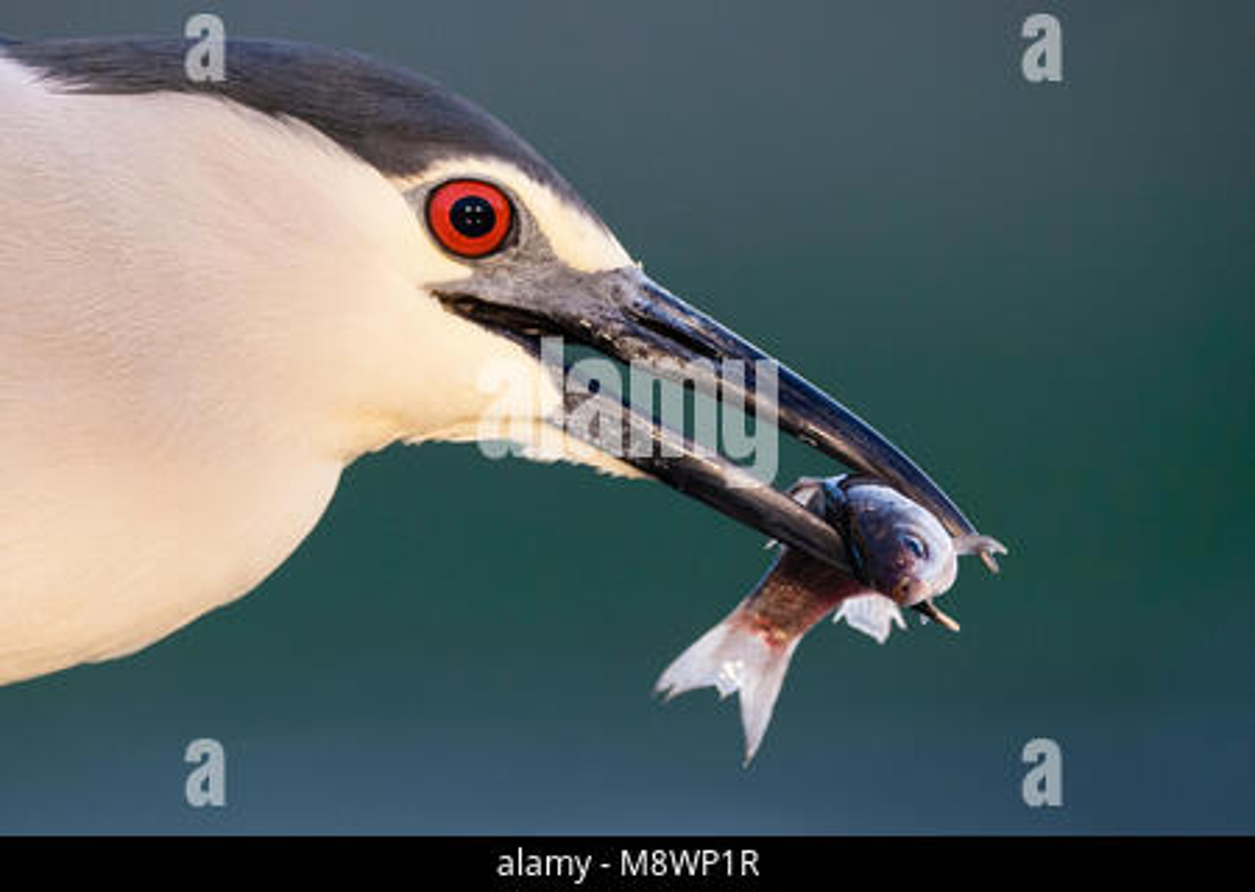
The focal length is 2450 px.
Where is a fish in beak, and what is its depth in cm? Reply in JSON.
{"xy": [821, 589], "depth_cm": 39.0}
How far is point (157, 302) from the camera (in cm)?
33.0
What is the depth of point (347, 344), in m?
0.343
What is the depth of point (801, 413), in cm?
37.1
